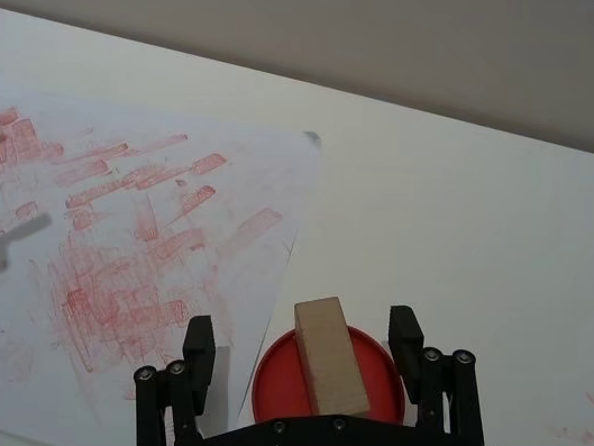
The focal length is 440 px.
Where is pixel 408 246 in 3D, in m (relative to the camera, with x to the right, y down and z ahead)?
(0.059, 0.012, 0.237)

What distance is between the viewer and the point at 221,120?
293mm

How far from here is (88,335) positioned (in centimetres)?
21.3

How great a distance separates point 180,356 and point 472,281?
0.148 metres

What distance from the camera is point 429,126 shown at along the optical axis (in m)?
0.282

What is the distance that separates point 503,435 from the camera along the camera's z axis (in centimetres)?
19.2

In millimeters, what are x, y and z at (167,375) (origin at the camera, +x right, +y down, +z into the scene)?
(-43, 50, 146)

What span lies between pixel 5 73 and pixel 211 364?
0.291 metres

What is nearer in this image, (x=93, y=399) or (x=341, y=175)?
(x=93, y=399)

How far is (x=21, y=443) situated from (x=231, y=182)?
161mm

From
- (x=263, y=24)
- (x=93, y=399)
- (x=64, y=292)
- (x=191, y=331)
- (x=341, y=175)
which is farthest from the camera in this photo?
(x=263, y=24)

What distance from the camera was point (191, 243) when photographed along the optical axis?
24.2 centimetres

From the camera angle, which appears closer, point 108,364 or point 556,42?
point 108,364

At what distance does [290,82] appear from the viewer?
1.034 ft

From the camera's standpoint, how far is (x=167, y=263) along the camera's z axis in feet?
0.772

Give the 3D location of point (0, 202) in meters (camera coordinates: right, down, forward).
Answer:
(-0.175, -0.012, 0.256)

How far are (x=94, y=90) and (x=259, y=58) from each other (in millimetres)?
120

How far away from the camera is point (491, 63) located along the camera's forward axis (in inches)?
10.23

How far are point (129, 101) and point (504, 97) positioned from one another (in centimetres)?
24.6

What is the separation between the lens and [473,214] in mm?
246

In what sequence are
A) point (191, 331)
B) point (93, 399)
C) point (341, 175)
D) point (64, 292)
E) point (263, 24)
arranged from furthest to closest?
point (263, 24) → point (341, 175) → point (64, 292) → point (93, 399) → point (191, 331)

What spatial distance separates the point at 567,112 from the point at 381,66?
11.6 cm

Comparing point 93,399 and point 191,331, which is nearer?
point 191,331
